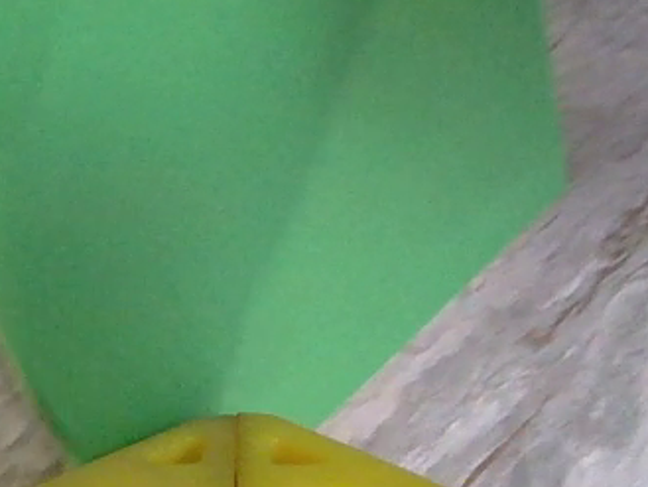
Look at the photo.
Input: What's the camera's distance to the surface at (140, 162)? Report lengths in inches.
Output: Approximately 3.2 in.
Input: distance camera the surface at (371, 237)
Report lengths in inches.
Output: Approximately 4.4 in.
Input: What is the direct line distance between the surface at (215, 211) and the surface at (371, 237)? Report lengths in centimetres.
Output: Approximately 2.8 cm.
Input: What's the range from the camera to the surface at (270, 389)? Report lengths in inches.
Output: Approximately 4.2 in.
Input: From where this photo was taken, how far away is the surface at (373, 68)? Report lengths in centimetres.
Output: Approximately 10.3 cm.
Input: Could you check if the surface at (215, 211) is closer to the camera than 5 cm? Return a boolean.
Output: False
